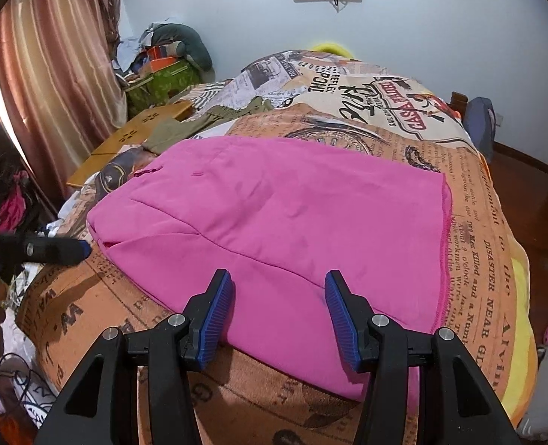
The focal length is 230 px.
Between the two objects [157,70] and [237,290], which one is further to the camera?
[157,70]

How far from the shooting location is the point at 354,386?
80 millimetres

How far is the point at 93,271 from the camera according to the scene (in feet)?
0.427

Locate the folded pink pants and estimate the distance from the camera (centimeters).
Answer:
[283,230], 16.0 centimeters

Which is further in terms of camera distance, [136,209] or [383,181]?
[383,181]

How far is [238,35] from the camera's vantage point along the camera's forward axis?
121.0cm

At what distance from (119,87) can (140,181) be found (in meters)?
1.805

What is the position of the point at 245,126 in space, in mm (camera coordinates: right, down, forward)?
(-43, -146, 329)

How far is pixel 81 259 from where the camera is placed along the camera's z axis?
142 mm

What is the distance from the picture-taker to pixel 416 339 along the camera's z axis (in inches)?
2.56

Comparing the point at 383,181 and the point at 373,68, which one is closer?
the point at 383,181

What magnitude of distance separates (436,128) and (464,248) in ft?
0.912

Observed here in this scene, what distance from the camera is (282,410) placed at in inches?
2.99

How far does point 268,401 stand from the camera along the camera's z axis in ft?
0.258

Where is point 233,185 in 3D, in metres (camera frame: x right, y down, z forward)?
(-0.033, -0.030, 0.184)

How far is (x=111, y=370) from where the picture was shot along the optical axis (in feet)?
0.153

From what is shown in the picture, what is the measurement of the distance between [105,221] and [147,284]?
0.274ft

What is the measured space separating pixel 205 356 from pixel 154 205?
0.435 ft
